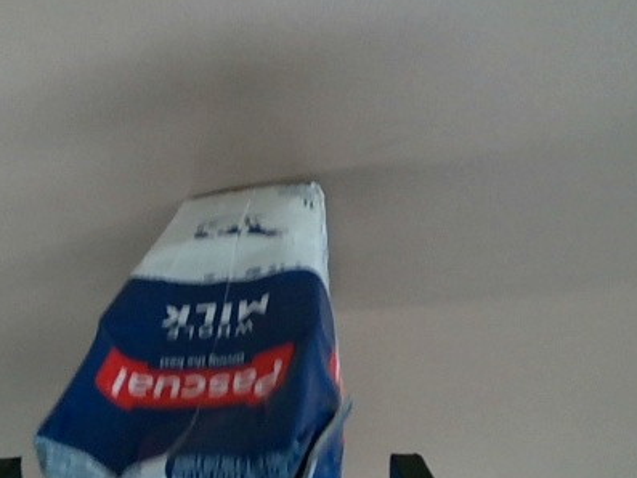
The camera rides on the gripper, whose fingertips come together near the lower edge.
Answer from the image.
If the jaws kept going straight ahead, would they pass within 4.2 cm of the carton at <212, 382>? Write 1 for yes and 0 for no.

1

